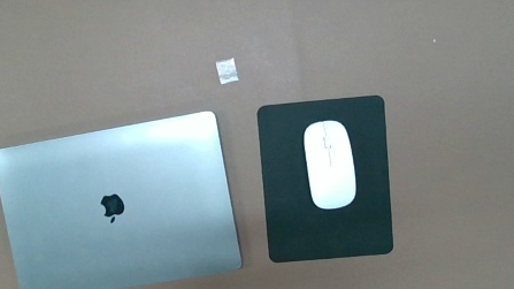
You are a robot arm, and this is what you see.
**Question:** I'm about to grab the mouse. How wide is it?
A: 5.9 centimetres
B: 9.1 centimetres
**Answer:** A

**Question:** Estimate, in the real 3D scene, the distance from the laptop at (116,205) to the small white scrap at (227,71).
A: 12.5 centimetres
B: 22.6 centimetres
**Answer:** B

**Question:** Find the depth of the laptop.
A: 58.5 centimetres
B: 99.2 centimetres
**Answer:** A

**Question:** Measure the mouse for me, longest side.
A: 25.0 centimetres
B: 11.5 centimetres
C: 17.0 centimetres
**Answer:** B

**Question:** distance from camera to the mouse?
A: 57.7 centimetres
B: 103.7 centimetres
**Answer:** A

